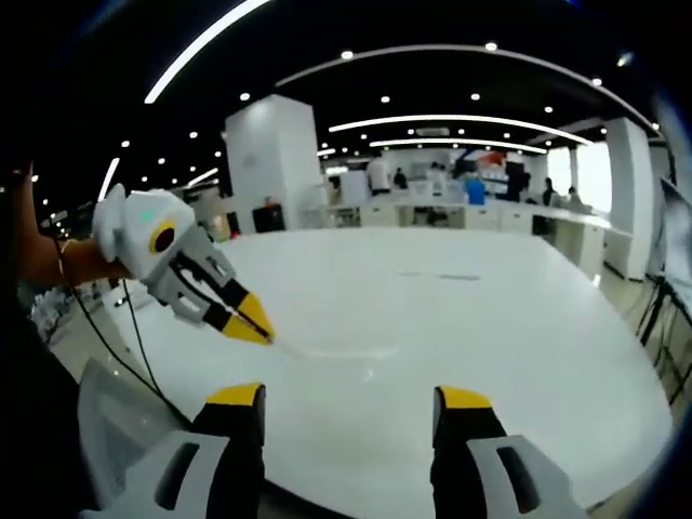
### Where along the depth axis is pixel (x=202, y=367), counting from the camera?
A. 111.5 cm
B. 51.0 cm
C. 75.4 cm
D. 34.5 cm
D

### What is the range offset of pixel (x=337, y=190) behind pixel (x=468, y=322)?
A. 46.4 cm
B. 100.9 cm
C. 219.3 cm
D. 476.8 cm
C

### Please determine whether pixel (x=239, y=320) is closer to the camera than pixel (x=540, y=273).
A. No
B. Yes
B

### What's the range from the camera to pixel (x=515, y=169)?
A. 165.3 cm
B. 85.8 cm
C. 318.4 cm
C

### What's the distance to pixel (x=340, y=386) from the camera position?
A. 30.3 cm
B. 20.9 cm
A

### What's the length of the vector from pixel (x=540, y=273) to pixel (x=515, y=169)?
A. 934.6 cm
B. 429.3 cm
B

